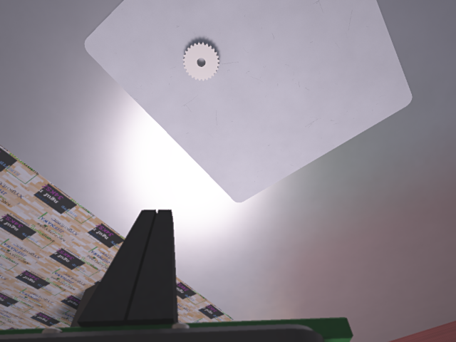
Which way should the end effector shift to line up with the gear, left or right?
right
How far left or right should I steer the arm to line up with the point at (118, 225) (inches)?
left by 5.9
How far forward of the tool tip is the point at (118, 225), along the tool axis (inches)?
9.9
How far ahead along the tool axis is the gear from the TCP (inches)?
10.1
Which way is the point at (282, 80) from the fingertips, left or right, and how far (inches)?
right by 4.4
Report the distance the point at (183, 237) lies ahead of the fingertips along the gripper's heading. Use inches.
9.8
How far away does the point at (282, 80) sit from the point where this was shot (inches)?
14.2
